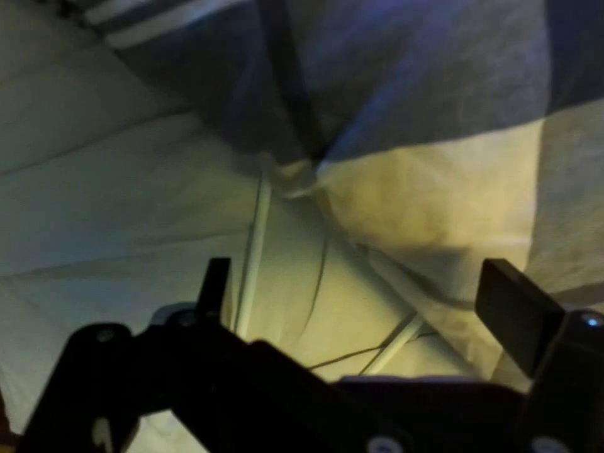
> Say the depth of pixel (60, 299).
about 291 mm
> From where this photo was taken, how far away is the covers near (444, 195)?
about 171 mm
> Find the distance between pixel (485, 29) and the camera.
about 142 mm
> What depth does the camera see pixel (16, 402) at?
about 329 mm
